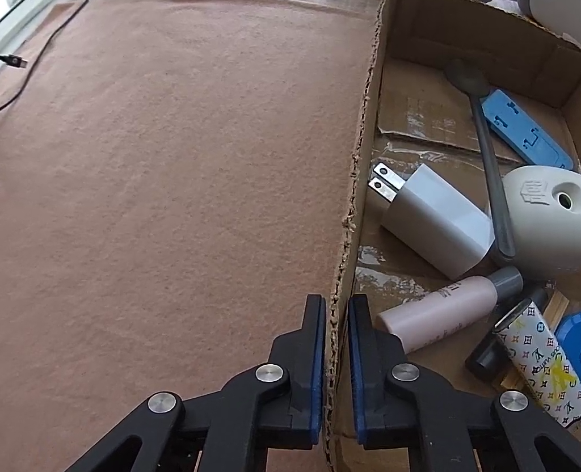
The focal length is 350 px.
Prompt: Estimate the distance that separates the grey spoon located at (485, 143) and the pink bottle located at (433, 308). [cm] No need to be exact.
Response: approximately 10 cm

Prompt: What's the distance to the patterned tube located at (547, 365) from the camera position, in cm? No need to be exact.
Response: approximately 11 cm

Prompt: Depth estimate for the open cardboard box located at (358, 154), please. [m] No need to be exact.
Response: approximately 0.11 m

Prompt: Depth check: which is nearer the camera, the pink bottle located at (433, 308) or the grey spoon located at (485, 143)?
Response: the pink bottle

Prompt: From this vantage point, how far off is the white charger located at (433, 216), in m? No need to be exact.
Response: approximately 0.13 m

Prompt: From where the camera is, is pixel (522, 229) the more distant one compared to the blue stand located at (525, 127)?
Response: no

